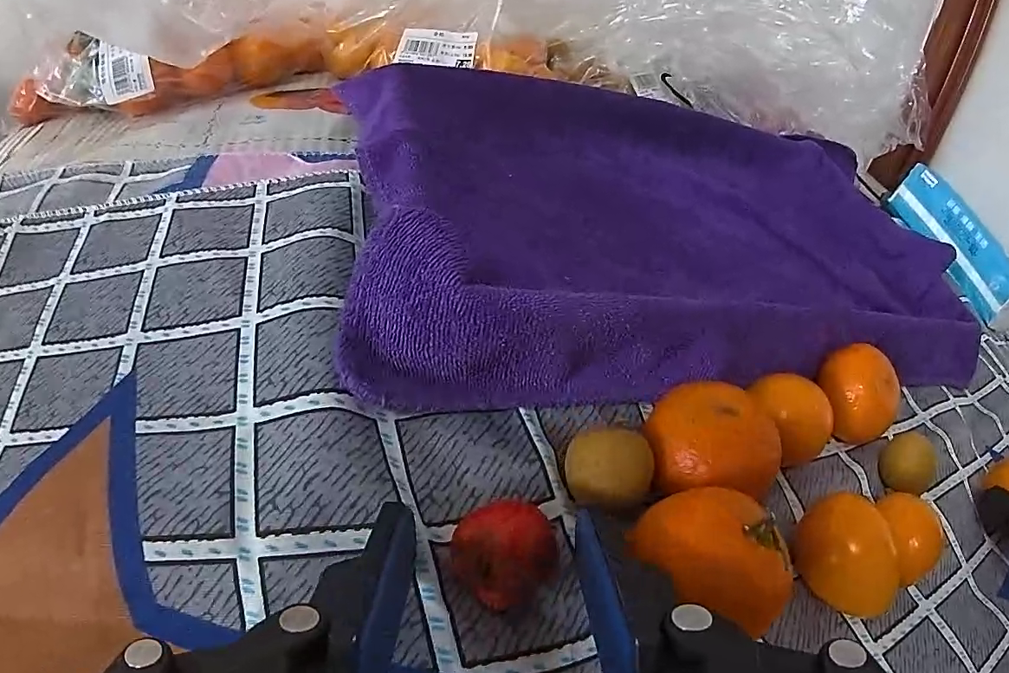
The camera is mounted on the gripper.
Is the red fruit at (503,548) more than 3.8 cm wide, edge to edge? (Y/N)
N

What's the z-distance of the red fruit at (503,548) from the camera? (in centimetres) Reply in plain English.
From where the picture was taken, the red fruit at (503,548) is about 11.2 cm away.

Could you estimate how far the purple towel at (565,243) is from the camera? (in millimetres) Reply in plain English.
From the viewpoint of this photo, the purple towel at (565,243) is 217 mm away.

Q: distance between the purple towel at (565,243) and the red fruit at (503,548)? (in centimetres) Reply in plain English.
From the purple towel at (565,243) to the red fruit at (503,548) it is 14.4 cm.

